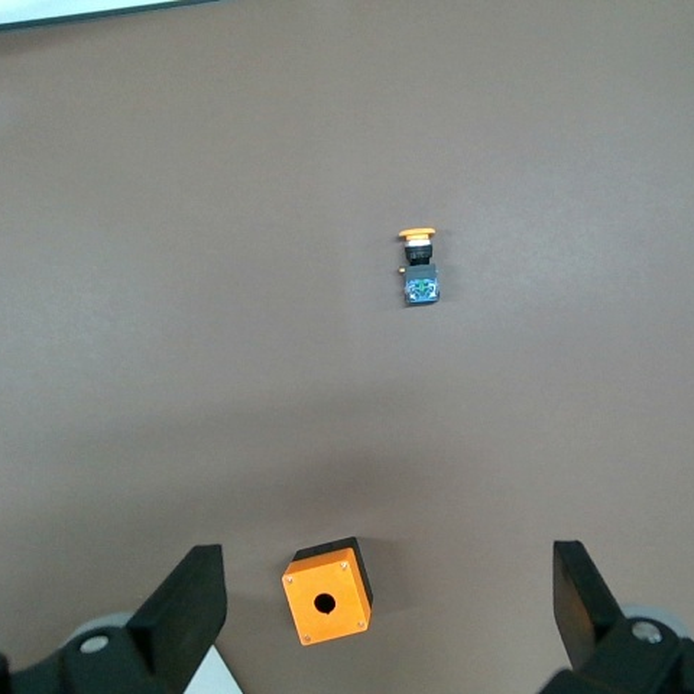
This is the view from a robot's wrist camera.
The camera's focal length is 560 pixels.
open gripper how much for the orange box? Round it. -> around 0.08 meters
